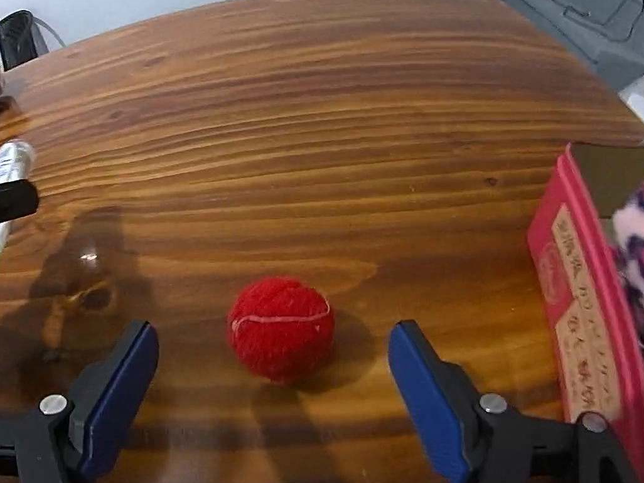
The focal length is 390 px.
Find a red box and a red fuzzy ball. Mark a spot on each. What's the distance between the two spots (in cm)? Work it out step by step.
Red box: pixel (588, 298), depth ≈ 10.4 cm
Red fuzzy ball: pixel (280, 336), depth ≈ 12.8 cm
Offset in the image plane ≈ 11.3 cm
Depth offset = 12.8 - 10.4 = 2.4 cm
Total distance = sqrt(offset in the image plane^2 + depth offset^2) = sqrt(11.3^2 + 2.4^2) = 11.6 cm
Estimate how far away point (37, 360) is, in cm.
17.0
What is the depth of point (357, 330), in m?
0.159
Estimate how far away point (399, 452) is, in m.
0.121
